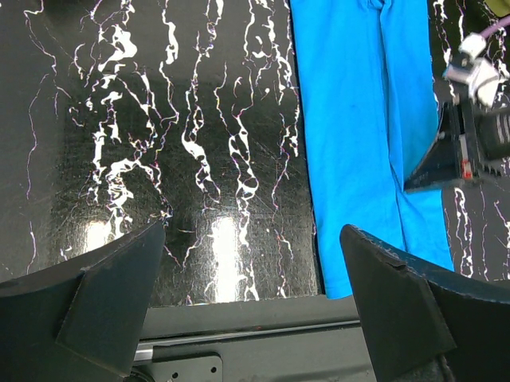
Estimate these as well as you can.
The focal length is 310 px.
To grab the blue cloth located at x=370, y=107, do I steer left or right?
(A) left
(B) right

B

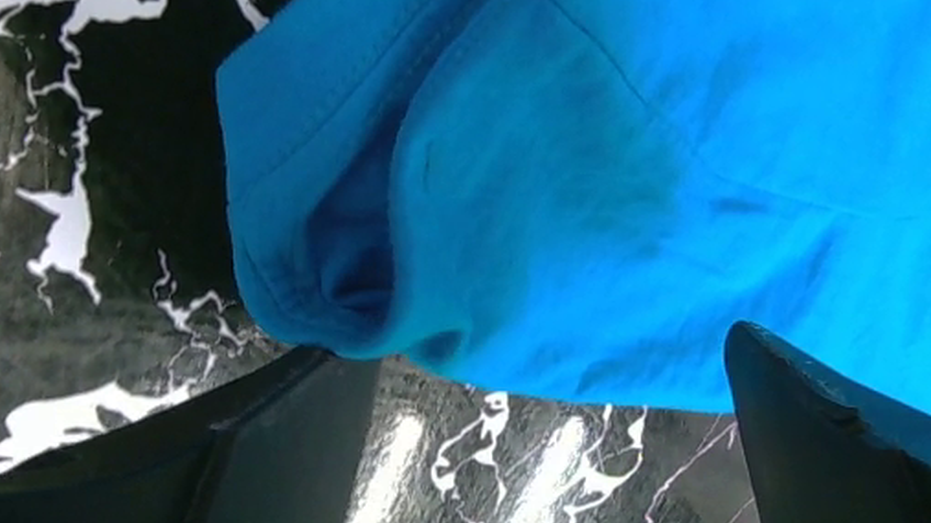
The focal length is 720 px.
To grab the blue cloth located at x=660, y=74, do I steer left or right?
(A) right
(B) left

A

